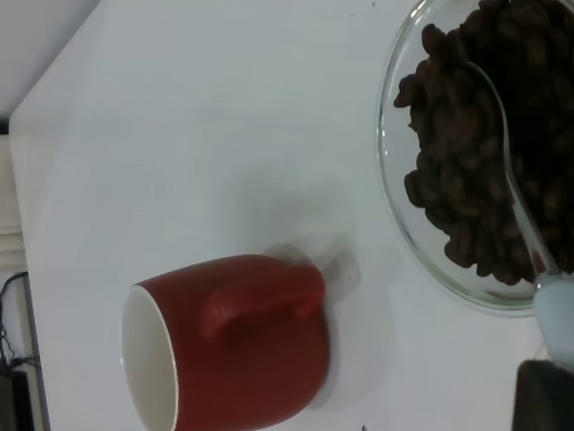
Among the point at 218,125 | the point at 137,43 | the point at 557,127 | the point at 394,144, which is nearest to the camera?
the point at 557,127

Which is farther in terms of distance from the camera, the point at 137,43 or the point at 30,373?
the point at 30,373

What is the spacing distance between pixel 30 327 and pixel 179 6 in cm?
92.5

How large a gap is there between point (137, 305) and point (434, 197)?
0.719 feet

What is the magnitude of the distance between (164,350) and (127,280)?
0.272 meters

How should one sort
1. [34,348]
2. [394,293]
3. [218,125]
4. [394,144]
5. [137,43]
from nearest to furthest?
1. [394,144]
2. [394,293]
3. [218,125]
4. [137,43]
5. [34,348]

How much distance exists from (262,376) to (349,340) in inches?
1.88

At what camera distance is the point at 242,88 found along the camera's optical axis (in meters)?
0.445

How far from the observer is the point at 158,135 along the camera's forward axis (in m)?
0.558

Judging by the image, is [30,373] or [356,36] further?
[30,373]

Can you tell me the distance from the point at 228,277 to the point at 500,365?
13.9 cm

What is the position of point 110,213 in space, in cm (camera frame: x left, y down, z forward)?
(15.3, -0.2, 66.5)

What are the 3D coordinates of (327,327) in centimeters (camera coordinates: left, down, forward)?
(-2.1, 5.9, 39.8)

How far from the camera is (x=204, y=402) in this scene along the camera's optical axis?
356mm

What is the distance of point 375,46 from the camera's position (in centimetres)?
33.9

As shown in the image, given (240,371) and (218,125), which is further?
(218,125)

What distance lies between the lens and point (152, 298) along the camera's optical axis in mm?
368

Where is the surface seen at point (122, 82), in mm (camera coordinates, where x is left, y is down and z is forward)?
(130, -106, 607)

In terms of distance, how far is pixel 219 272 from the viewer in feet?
1.255

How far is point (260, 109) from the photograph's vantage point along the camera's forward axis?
43.1 centimetres

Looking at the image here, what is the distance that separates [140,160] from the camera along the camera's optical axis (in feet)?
1.941

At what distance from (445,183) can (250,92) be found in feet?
0.800

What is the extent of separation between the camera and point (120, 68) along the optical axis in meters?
0.606
